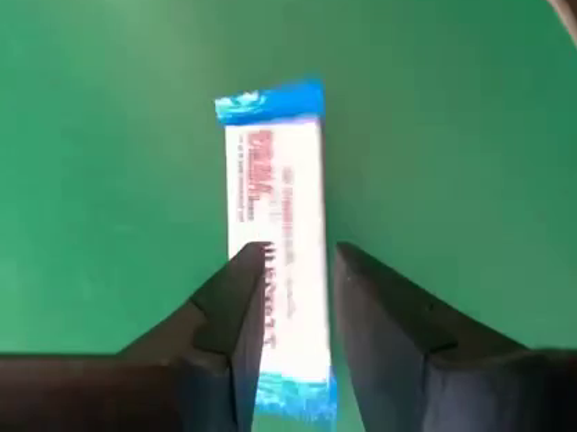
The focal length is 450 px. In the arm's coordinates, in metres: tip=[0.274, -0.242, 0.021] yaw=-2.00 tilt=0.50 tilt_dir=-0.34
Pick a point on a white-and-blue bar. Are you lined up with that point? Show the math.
White-and-blue bar: pixel (280, 204)
Where the gripper would land: (302, 264)
Gap right in the picture ≈ -0.006 m
Gap up in the picture ≈ 0.016 m
Picture right, in the arm's axes = (cos(yaw), sin(yaw)) = (cos(-2.00), sin(-2.00)) = (-0.416, -0.909)
Picture up, in the arm's axes = (-sin(yaw), cos(yaw)) = (0.909, -0.416)
Move = gap right × picture right + gap up × picture up = -0.006 × (-0.416, -0.909) + 0.016 × (0.909, -0.416) = (0.017, -0.001) m
Goal = tip + move = (0.274, -0.242) + (0.017, -0.001) = (0.291, -0.243) m
Length of the move = √(0.017² + (-0.001)²) = 0.017 m
Lined up (within 0.02 m)? 0.017 < 0.02, so yes
